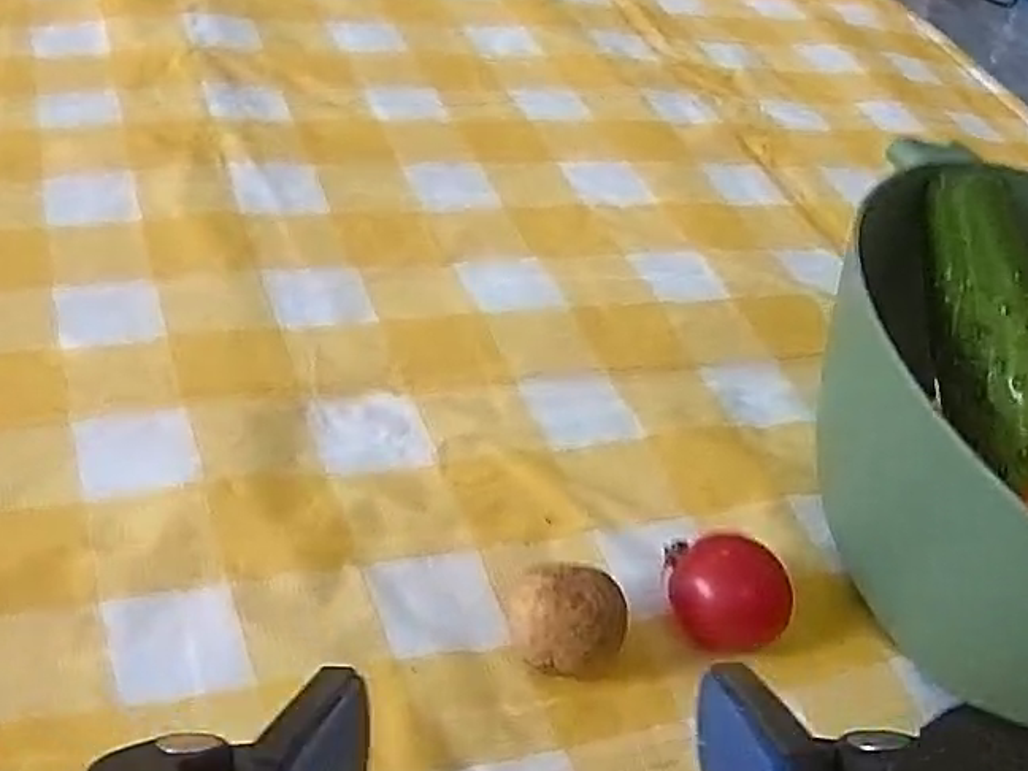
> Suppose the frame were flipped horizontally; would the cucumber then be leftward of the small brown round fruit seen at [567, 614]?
Yes
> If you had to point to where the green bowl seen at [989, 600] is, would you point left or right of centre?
Right
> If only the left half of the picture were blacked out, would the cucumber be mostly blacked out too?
No
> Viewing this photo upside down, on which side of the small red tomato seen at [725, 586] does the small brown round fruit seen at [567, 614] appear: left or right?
Right
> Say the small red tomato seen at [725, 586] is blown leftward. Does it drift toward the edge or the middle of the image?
The middle
